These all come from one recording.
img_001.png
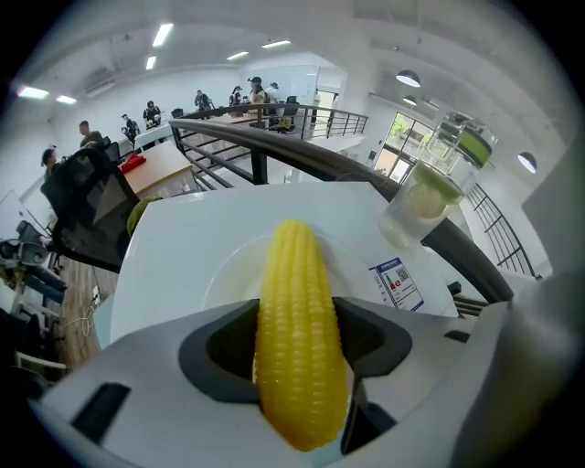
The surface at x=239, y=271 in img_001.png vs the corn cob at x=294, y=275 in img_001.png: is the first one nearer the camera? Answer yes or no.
No.
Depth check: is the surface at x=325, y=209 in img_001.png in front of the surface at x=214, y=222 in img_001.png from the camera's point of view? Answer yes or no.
No.
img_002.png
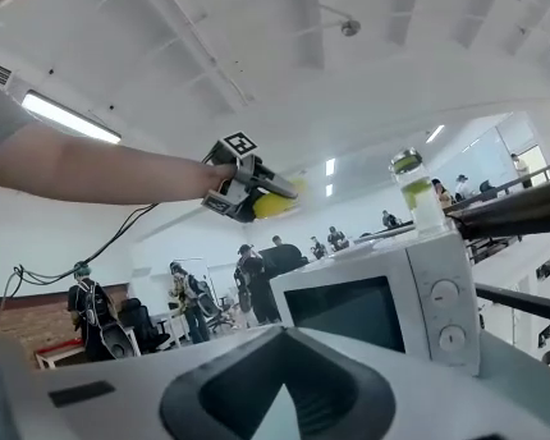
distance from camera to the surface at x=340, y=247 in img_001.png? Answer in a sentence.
The camera is 15.2 centimetres from the surface at x=340, y=247 in img_001.png.
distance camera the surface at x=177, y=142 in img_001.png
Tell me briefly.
Roughly 108.1 centimetres.
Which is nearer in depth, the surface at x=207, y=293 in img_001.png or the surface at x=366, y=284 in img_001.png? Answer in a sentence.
The surface at x=207, y=293 in img_001.png is closest.
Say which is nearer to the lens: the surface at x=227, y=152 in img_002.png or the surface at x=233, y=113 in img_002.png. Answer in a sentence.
The closer one is the surface at x=227, y=152 in img_002.png.
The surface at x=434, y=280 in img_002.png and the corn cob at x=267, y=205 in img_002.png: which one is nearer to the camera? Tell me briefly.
Going with the surface at x=434, y=280 in img_002.png.
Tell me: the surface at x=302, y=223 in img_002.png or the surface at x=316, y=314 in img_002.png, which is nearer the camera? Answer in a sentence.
The surface at x=316, y=314 in img_002.png is nearer the lens.
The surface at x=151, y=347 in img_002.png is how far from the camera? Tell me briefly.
Depth: 222.0 centimetres.
